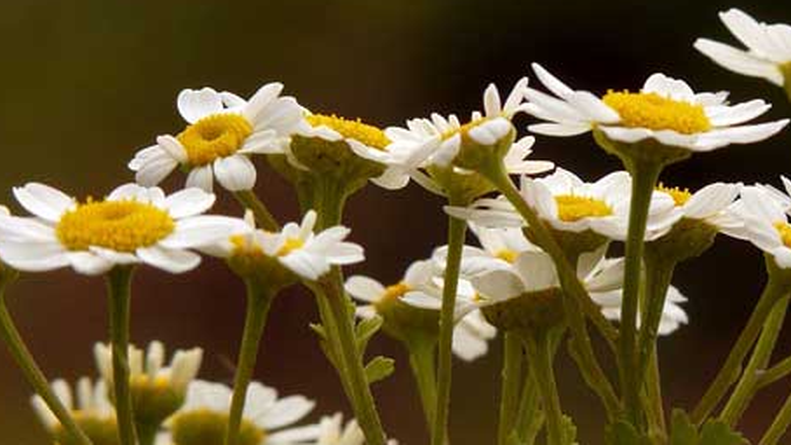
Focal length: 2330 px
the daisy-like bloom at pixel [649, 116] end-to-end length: 2.0 centimeters
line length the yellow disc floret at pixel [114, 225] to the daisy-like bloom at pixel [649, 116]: 4.2 centimeters
